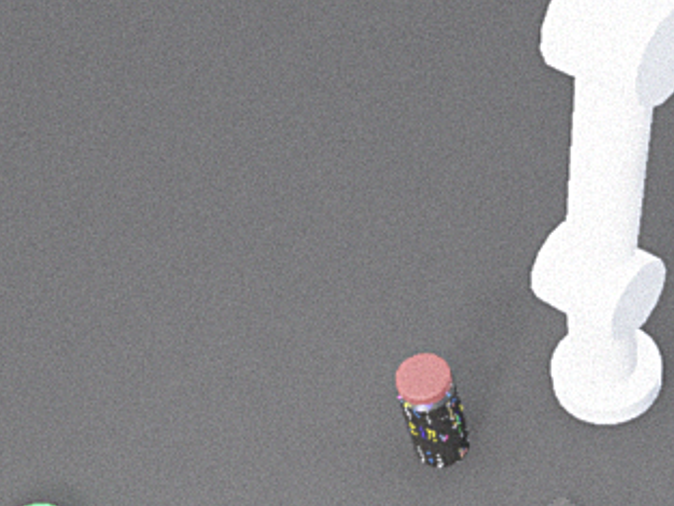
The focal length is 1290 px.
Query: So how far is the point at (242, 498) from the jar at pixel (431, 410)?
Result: 0.26 m
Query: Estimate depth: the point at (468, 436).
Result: 1.38 m
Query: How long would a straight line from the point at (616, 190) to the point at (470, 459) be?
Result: 0.37 m
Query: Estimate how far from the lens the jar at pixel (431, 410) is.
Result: 1.30 m
